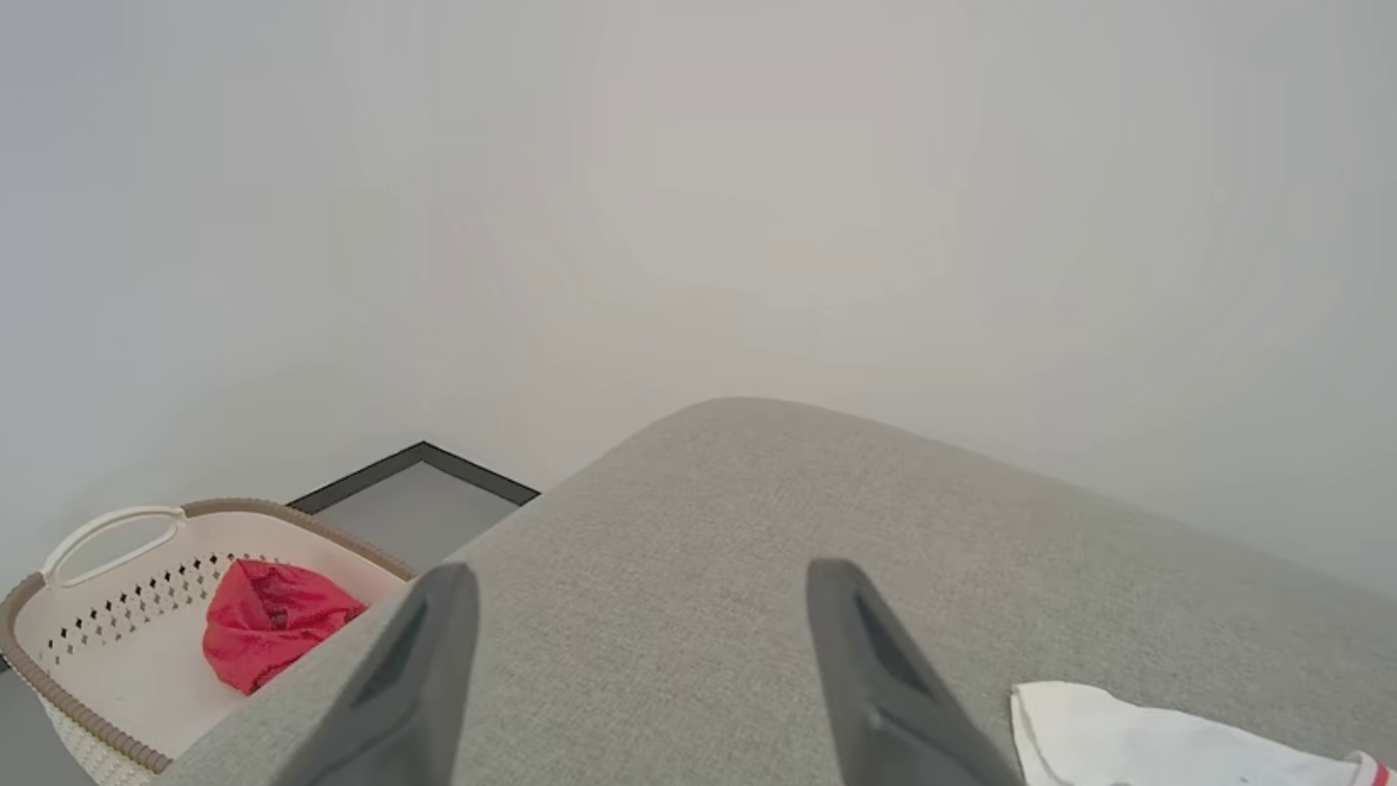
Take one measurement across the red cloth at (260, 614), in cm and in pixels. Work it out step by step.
Actual span ≈ 10.1 cm
Edge pixels: (205, 655), (317, 574)
Span in pixels = √((317 − 205)² + (655 − 574)²) = 138 px
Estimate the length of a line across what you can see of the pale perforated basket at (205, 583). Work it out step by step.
Actual span ≈ 24.3 cm
Edge pixels: (46, 711), (296, 512)
Span in pixels = √((296 − 46)² + (711 − 512)²) = 320 px
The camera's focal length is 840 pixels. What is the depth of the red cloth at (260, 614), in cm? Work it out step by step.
Depth = focal length × actual span / span in pixels = 840 × 10.1 / 138 = 61.5 cm
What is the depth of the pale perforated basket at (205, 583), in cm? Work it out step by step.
Depth = focal length × actual span / span in pixels = 840 × 24.3 / 320 = 63.8 cm
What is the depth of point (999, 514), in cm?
43.3
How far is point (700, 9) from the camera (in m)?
0.723
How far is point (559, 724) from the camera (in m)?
0.290
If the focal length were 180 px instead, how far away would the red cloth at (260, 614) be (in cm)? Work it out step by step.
Depth = focal length × actual span / span in pixels = 180 × 10.1 / 138 = 13.2 cm
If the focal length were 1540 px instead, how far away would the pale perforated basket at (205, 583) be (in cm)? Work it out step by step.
Depth = focal length × actual span / span in pixels = 1540 × 24.3 / 320 = 116.9 cm
